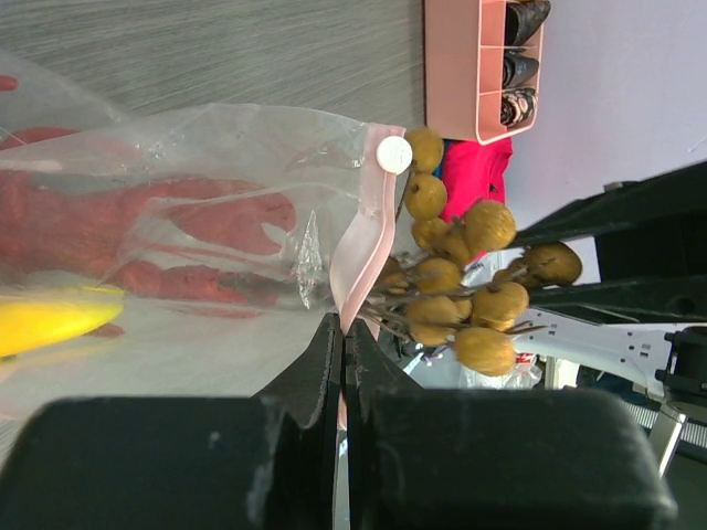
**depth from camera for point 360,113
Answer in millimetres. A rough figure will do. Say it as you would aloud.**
five hundred eight millimetres

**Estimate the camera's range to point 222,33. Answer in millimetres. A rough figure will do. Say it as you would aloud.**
three hundred fifty-six millimetres

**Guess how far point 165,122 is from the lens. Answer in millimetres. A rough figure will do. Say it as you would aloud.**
three hundred thirty-two millimetres

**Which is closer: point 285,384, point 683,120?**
point 285,384

